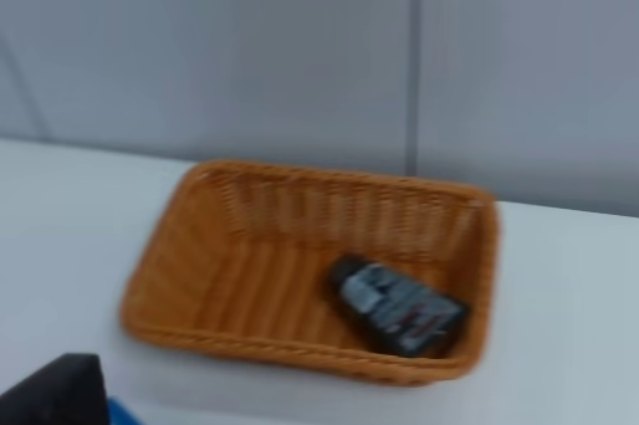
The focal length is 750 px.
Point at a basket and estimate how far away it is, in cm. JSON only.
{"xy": [188, 278], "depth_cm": 67.5}
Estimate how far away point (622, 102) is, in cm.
69.0
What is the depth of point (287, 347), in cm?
57.3
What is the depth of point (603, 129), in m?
0.72
